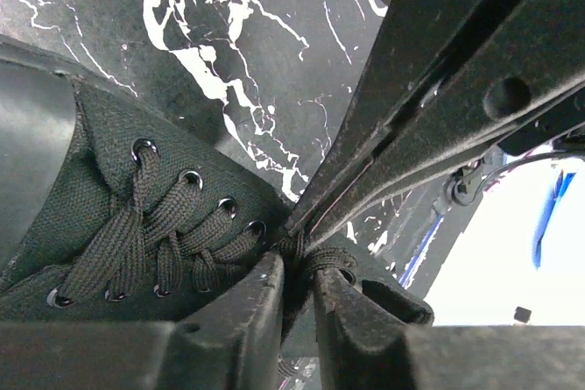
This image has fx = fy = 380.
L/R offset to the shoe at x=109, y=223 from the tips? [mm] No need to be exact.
51 millimetres to the left
